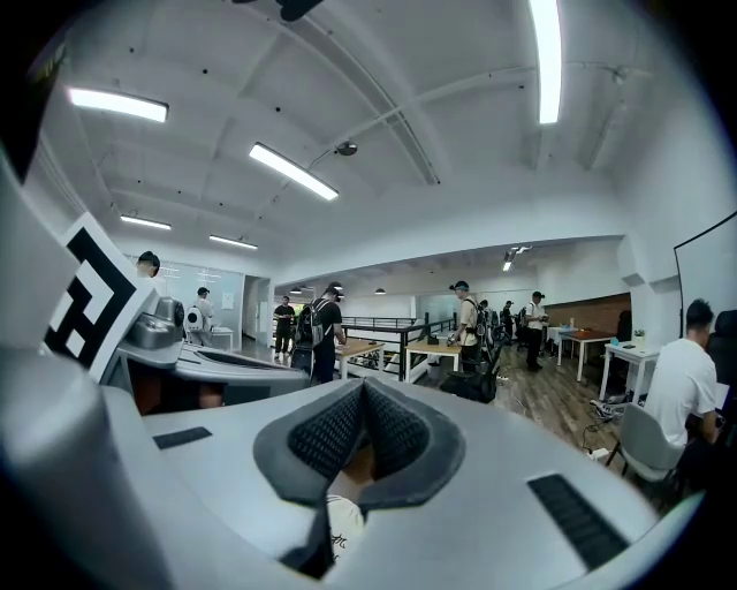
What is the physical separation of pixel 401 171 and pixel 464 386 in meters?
3.230

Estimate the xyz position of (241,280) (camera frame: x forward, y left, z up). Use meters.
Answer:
(4.519, 3.672, 0.330)

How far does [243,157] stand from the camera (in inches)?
81.80

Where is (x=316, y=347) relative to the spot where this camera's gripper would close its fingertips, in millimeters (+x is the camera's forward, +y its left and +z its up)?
(1694, 526, -551)

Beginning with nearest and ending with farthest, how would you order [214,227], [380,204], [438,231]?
[438,231]
[380,204]
[214,227]

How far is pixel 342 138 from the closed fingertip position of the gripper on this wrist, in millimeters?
2896

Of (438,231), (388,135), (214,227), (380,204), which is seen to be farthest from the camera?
(214,227)

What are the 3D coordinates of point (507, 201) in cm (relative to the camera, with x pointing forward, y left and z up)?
(189.1, -200.6, 128.2)

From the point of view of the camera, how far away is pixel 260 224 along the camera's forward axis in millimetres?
4106

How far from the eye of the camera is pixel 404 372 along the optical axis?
2755 mm

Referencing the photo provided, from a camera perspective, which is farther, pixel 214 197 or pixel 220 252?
pixel 220 252

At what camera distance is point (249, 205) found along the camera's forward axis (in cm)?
338.1

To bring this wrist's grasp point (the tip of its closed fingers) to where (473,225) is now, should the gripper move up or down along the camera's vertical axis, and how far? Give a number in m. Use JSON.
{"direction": "up", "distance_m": 1.011}

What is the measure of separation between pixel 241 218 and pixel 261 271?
1761 mm

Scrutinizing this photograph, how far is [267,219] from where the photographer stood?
4025 millimetres

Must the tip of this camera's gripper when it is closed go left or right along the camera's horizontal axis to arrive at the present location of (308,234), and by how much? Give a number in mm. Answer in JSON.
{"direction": "left", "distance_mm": 1567}

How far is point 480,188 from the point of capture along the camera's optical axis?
83.36 inches

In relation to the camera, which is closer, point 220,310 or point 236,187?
point 236,187

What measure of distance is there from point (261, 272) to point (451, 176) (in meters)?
5.504

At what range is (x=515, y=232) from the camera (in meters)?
1.834

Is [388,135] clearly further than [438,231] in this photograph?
No

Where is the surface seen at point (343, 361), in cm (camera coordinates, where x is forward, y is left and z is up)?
(205.7, 26.7, -86.0)

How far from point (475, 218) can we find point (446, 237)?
51.6 centimetres

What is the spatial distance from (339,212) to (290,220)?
4.504ft

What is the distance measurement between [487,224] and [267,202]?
167.39 inches

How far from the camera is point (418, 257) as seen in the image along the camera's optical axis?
2.692 meters

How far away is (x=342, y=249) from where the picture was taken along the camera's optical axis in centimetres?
369.5
